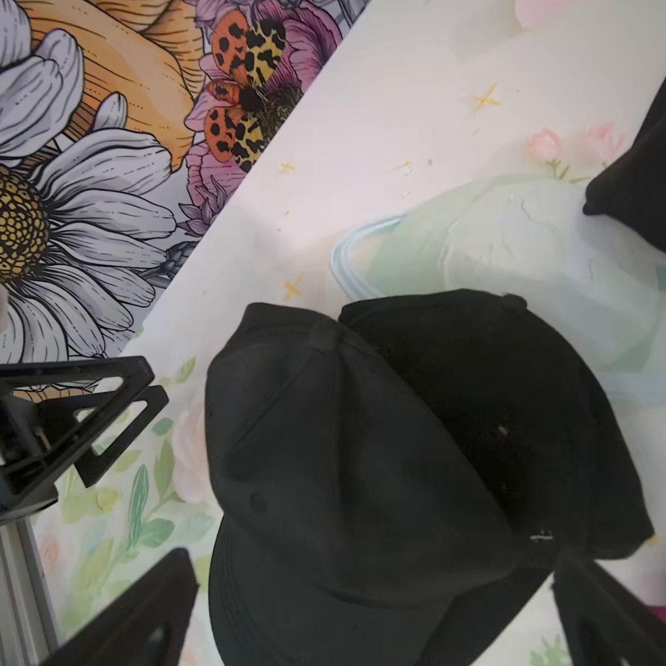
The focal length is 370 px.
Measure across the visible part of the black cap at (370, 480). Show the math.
Actual size ≈ 18.7 cm
Endpoints: (212, 483), (597, 476)
Size in pixels = √((597 - 212)² + (483 - 476)²) = 385 px
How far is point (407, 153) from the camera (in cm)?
33.0
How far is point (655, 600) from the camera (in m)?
0.185
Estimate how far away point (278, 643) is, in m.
0.235
